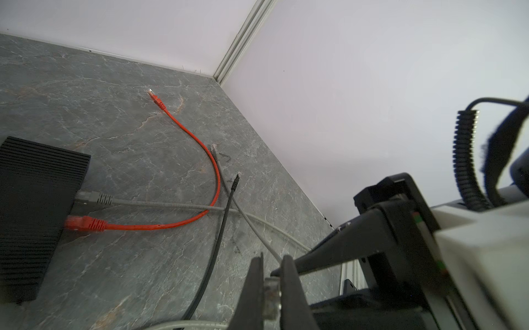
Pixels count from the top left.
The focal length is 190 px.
Query: how far away is the red plug located at (83, 223) from the camera in this shot
(Unit: cm) Round it. Digits only.
Result: 20
Query: State whether the red plug located at (83, 223) appears left or right of the gripper.
Result: left
